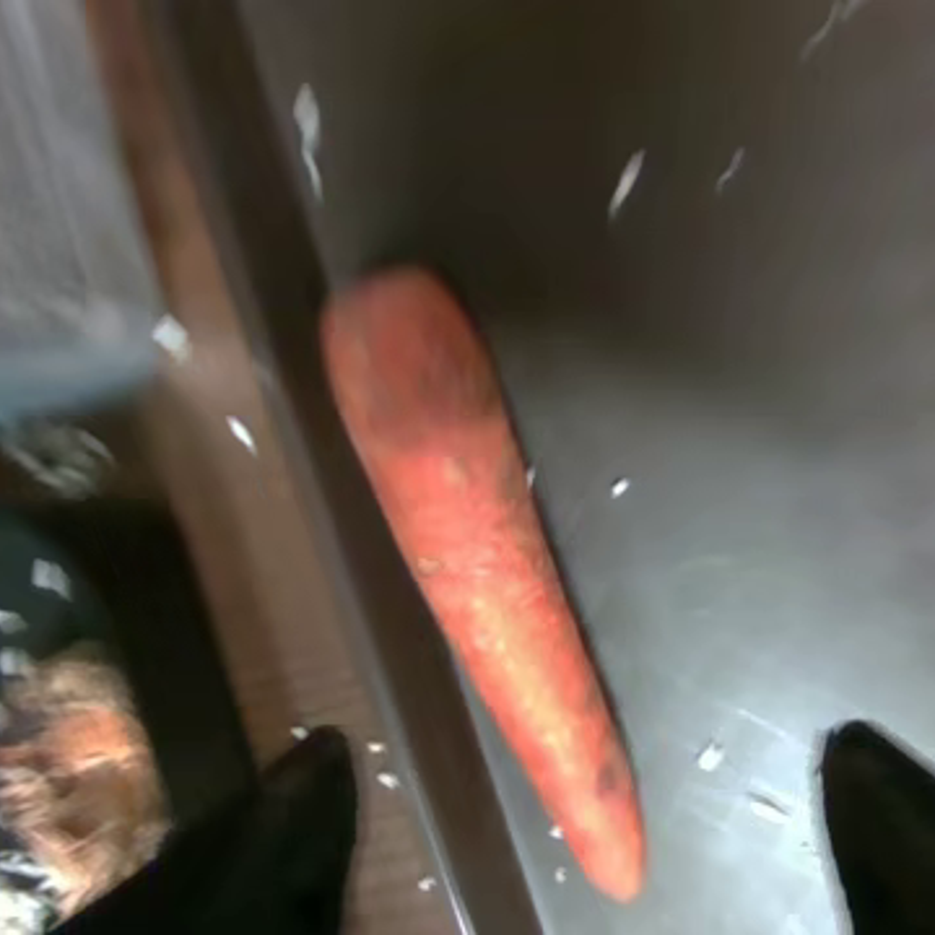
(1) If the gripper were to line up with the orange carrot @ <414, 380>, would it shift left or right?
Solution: Left.
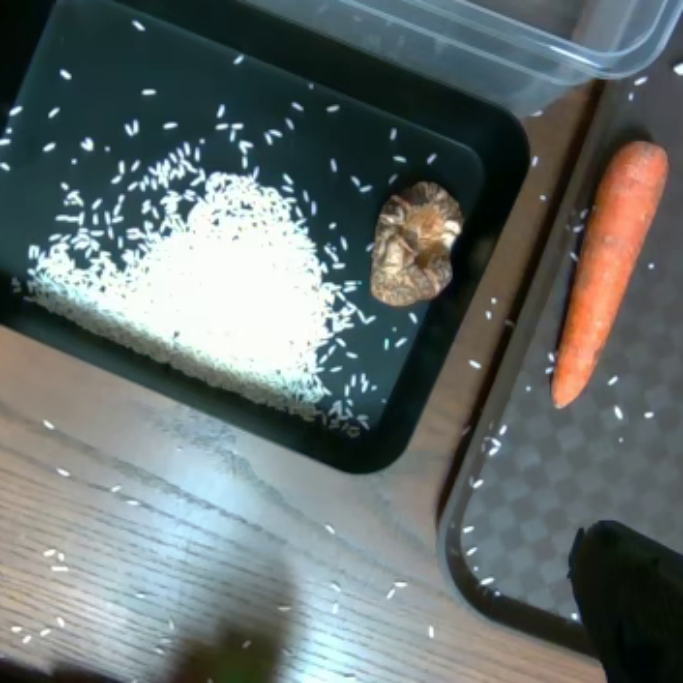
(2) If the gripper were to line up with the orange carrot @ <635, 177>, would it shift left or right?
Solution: Right.
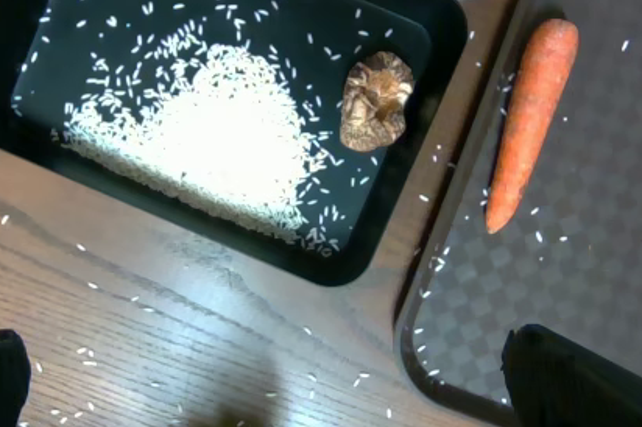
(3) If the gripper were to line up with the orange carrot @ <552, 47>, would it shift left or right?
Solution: Right.
